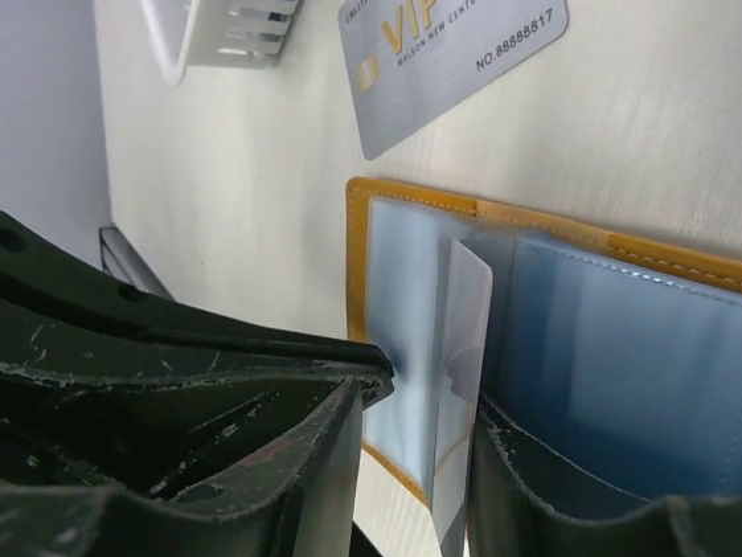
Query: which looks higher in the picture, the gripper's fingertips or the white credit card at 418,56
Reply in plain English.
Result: The white credit card at 418,56 is higher in the picture.
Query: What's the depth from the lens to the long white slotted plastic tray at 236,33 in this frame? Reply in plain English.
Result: The depth is 19.4 cm.
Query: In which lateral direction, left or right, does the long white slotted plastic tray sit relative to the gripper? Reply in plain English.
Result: Going by the photo, left.
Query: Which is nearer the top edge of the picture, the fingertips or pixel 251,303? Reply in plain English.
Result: Pixel 251,303 is closer to the top edge than the fingertips.
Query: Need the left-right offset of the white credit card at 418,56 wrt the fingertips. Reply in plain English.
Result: Estimate: 0.3 cm to the right.
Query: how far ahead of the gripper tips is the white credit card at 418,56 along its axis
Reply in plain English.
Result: Approx. 7.7 cm.
